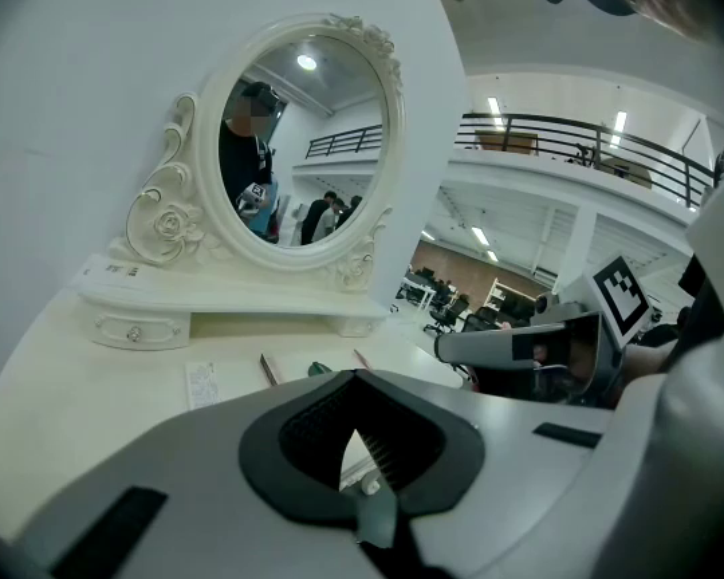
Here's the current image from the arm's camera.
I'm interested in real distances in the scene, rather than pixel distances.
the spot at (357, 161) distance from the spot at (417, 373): 4.4 meters
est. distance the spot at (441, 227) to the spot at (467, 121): 2.3 meters
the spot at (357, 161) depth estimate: 3.8 meters
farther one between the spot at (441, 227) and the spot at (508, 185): the spot at (441, 227)
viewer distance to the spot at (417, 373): 0.6 meters
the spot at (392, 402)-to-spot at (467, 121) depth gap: 2.3 meters
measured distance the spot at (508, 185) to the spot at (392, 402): 2.8 meters
